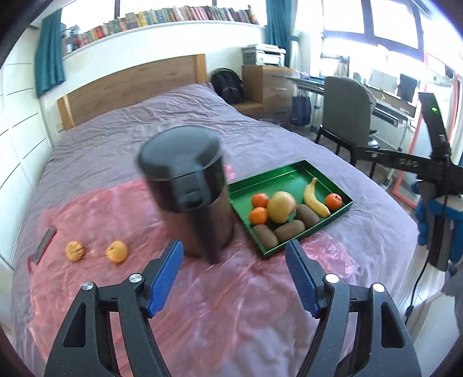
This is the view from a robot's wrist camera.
> Quick check: how far is the banana at x=310, y=197 from the green tray at x=292, y=171? Reply in plain English.
Around 0.150 m.
> Quick check: how far is the apple at x=281, y=206 from the pink plastic sheet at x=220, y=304? Reply in plain English.
Around 0.238 m.
> Grasp planning: width of the apple? Reply in plain English.
Looks like 0.061 m.
> What's the distance to the banana from the camera position? Reply in plain English.
0.422 m from the camera.
> Which one is more distant from the lens: the apple or the green tray? Reply in plain English.
The green tray sits farther back.
